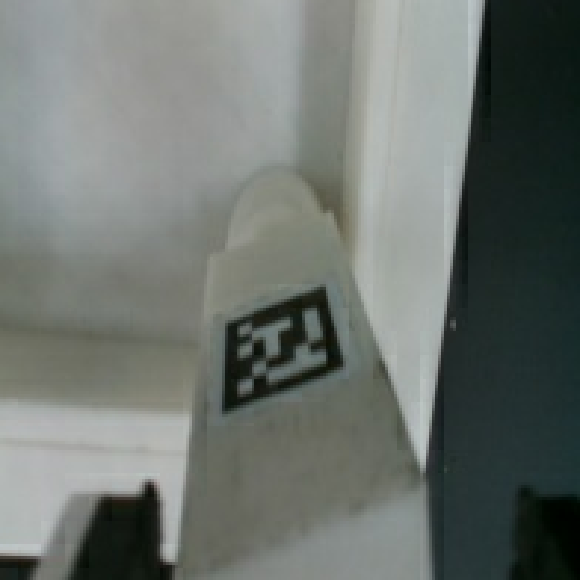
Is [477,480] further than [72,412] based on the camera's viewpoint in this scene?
Yes

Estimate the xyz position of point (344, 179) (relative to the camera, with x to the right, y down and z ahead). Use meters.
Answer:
(0.017, -0.020, 0.147)

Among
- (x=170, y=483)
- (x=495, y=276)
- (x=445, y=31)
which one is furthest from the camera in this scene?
(x=495, y=276)

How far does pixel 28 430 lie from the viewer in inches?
5.13

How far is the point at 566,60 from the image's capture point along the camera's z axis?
0.149 m

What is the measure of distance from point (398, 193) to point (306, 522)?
0.074m

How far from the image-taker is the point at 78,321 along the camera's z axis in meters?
0.153

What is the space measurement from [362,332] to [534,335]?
114 millimetres

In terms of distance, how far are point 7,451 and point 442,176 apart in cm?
12.4

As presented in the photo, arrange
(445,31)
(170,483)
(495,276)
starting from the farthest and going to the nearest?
(495,276) → (170,483) → (445,31)

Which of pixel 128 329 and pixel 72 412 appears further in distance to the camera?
pixel 128 329

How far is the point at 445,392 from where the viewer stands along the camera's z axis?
6.65 inches

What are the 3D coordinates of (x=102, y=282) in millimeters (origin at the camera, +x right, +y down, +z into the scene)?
(-59, -1, 151)

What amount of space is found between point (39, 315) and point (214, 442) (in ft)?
0.341

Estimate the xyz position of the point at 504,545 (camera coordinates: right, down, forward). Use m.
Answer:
(0.085, 0.057, 0.185)

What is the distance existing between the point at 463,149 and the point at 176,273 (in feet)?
0.293

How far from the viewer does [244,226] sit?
126mm

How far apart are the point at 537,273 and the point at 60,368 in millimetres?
157

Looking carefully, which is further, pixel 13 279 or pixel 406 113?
pixel 13 279

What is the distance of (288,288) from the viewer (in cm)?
9.7

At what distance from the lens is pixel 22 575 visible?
17.0cm

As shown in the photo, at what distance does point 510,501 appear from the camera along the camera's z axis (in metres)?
0.181

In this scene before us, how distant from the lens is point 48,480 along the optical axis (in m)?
0.132
